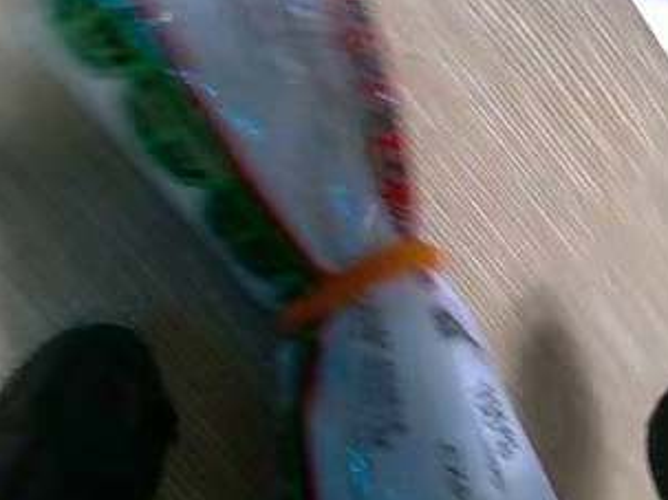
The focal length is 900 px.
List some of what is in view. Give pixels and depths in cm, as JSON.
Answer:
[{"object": "plastic-wrapped green packet", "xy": [347, 377], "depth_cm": 9.3}]

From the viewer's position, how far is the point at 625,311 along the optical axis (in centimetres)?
14.9

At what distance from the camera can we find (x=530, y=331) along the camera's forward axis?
135mm

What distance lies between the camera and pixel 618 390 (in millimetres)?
140

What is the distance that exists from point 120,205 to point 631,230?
9.4 cm

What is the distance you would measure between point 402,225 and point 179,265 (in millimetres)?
27

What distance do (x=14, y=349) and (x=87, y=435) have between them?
0.069 feet

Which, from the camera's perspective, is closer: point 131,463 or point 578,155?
point 131,463

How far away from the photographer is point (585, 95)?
0.16 m

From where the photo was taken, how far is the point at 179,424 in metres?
0.10

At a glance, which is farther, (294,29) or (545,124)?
(545,124)

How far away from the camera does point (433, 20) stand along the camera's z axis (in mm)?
149

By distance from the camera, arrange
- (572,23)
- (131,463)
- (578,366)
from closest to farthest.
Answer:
(131,463), (578,366), (572,23)

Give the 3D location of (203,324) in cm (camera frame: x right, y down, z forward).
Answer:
(-1.6, 0.9, 10.5)

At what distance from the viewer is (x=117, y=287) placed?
0.333 feet

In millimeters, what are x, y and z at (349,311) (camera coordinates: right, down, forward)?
(1, 7, 96)

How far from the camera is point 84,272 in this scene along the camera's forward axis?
100 millimetres
